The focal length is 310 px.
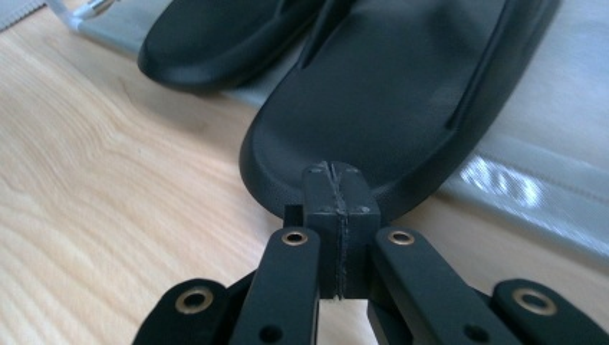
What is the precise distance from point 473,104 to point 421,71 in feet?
0.167

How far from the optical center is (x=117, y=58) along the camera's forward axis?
9.84 inches

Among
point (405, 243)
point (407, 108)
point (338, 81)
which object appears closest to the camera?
point (405, 243)

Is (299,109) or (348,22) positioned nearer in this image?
(299,109)

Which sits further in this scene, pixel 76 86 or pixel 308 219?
pixel 76 86

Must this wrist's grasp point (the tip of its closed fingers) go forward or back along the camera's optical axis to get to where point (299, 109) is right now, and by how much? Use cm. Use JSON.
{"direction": "forward", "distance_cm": 4.9}

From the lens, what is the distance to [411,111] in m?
0.139

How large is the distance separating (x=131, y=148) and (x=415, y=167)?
17.0cm

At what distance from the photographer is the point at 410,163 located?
11.5cm

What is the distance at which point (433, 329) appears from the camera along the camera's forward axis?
0.048 metres

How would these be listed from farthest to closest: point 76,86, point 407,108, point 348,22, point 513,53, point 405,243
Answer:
point 76,86 > point 348,22 > point 407,108 > point 513,53 > point 405,243

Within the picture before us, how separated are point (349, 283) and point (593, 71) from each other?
0.196 meters

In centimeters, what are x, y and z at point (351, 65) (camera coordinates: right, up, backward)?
(2.6, 5.9, -17.2)

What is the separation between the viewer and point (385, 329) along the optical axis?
0.214 ft

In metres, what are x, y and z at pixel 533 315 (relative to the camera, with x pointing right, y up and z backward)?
(0.039, -0.024, -0.052)

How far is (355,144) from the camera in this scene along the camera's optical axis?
133mm

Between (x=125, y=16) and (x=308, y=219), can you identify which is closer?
(x=308, y=219)

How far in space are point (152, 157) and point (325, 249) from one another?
0.488ft

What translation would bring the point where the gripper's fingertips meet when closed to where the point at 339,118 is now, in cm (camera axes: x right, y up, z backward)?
(0.8, 3.2, -3.6)

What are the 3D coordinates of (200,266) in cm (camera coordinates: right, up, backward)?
(-4.9, -4.5, -14.9)

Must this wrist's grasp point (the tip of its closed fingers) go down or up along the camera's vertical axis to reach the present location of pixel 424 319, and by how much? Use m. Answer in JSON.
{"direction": "down", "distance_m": 0.017}

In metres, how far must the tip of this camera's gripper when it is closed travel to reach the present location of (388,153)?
0.030

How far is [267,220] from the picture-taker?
0.513ft

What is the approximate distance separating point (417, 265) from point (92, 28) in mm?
318

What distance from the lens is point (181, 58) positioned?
0.178m

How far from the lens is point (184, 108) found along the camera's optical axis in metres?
0.208

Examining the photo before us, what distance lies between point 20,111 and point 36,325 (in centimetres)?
16.8
